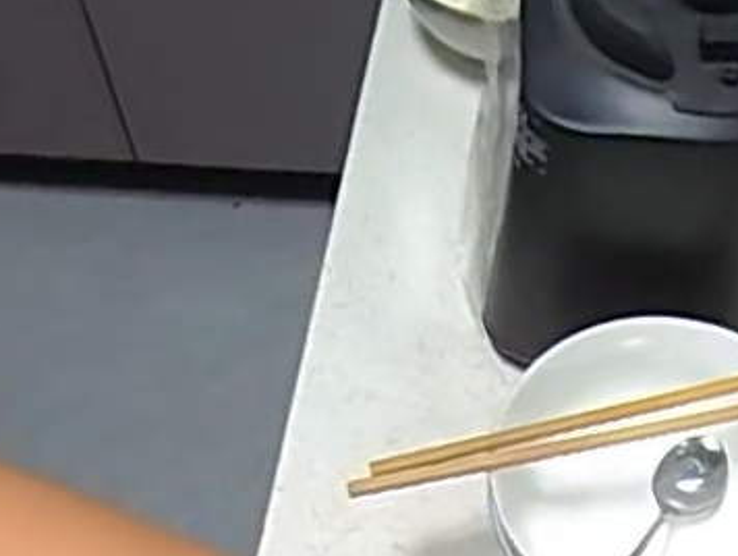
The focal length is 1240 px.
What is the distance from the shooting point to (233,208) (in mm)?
1737

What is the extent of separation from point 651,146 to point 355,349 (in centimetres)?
21.8

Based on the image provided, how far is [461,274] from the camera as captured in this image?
0.669 m

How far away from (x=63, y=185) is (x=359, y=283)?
1223mm

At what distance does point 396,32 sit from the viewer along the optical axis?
2.654 ft

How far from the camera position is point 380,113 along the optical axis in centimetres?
76.2

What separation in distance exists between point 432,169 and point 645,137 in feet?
0.764

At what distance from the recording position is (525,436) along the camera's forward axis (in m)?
0.506

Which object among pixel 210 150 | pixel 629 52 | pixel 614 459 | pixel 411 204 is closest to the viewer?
pixel 629 52

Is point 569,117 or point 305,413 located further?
point 305,413

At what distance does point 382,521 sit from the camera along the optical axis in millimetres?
597

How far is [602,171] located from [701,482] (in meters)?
0.144

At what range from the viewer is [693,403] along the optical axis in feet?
1.679

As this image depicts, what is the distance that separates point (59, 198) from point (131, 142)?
0.592ft

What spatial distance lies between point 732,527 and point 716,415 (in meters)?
0.060

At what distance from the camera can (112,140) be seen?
174.1 centimetres

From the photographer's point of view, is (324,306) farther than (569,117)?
Yes

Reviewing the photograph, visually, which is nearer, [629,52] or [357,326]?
[629,52]

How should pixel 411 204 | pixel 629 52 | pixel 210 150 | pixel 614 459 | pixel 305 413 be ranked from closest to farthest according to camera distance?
pixel 629 52, pixel 614 459, pixel 305 413, pixel 411 204, pixel 210 150

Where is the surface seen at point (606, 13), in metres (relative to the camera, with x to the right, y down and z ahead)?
(0.097, -0.108, 0.499)

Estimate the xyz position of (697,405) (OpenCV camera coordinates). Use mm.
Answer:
(139, 54, 513)

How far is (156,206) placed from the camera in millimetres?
1784

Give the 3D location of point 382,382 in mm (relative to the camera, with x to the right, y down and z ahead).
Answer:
(7, 54, 644)
